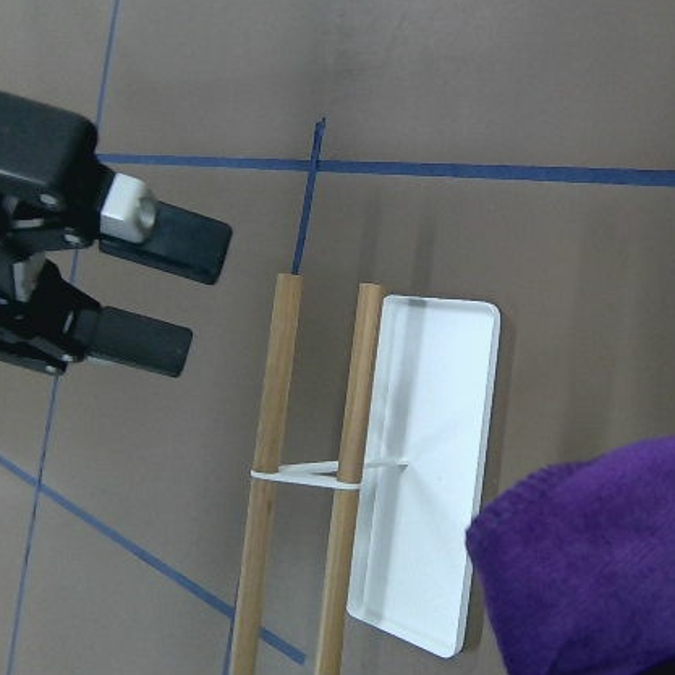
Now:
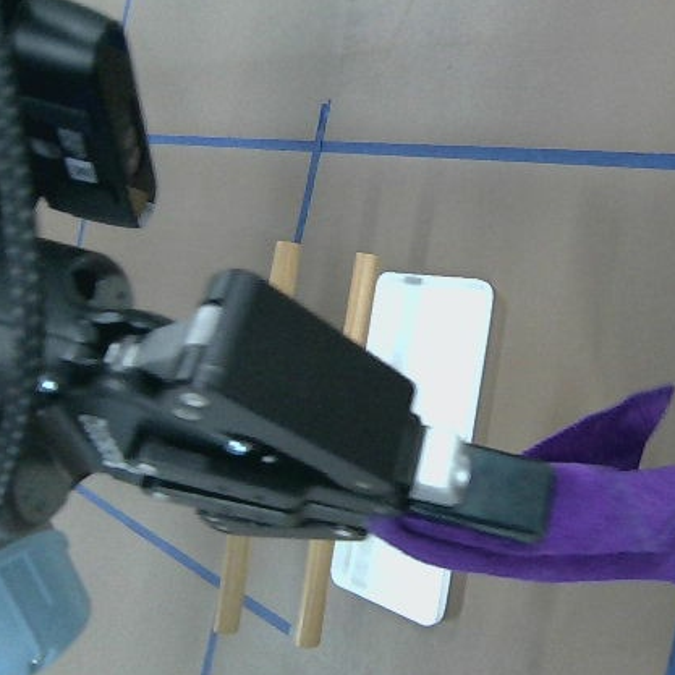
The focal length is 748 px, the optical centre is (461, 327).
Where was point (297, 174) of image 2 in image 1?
[293, 195]
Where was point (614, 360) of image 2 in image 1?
[628, 384]
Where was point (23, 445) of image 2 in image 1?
moved
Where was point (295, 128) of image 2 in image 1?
[289, 147]
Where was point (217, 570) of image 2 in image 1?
[229, 600]
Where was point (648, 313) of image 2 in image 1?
[661, 335]
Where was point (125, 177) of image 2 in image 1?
moved
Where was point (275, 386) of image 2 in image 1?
moved
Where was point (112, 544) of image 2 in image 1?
[121, 573]
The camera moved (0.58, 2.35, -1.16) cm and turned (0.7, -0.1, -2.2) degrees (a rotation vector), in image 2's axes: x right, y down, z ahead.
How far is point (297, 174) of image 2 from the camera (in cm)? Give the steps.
Match in image 1: (293, 195)
Lens distortion: small
With the camera's turn undone = (293, 195) rotated by (-0.7, 0.1, 2.2) degrees = (300, 198)
Parallax in y = 198 - 174 = 24 px
Pixels from centre = 198 - 327 = -129 px
Depth = (focal length × move down - pixels from centre × move ahead) / parallax = (748 × 2.35 - (-129) × (-1.16)) / 24 = (1757.8 - 149.64) / 24 = 1608.16 / 24 = 67.0 cm
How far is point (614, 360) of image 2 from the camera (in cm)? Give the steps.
Match in image 1: (628, 384)
Lens distortion: small
With the camera's turn undone = (628, 384) rotated by (-0.7, 0.1, 2.2) degrees = (627, 400)
Parallax in y = 400 - 360 = 40 px
Pixels from centre = 400 - 327 = 73 px
Depth = (focal length × move down - pixels from centre × move ahead) / parallax = (748 × 2.35 - 73 × (-1.16)) / 40 = (1757.8 - (-84.68)) / 40 = 1842.48 / 40 = 46.1 cm
